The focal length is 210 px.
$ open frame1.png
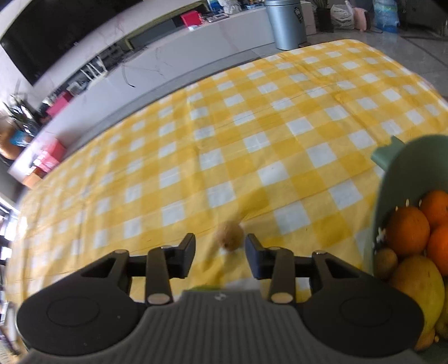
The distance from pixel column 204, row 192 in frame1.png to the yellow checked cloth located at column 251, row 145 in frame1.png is 8.3 cm.
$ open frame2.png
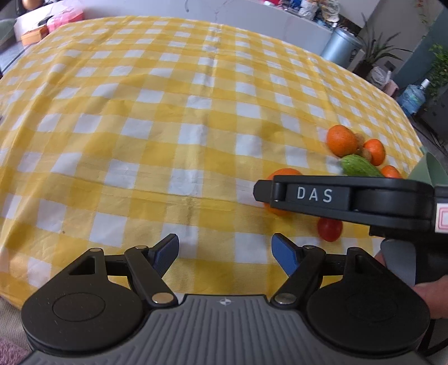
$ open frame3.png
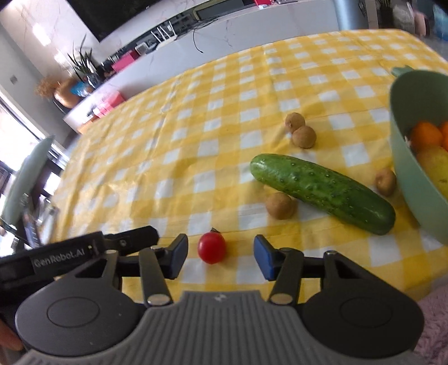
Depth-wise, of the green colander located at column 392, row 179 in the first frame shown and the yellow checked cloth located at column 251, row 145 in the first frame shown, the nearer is the green colander.
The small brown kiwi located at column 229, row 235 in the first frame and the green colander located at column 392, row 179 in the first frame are 14.0 cm apart.
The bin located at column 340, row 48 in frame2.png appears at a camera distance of 112.2 cm.
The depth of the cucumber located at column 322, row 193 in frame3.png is 16.2 cm.
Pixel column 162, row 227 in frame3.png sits 25.2 cm from the camera.
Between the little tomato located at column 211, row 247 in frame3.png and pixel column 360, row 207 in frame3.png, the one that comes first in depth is pixel column 360, row 207 in frame3.png.
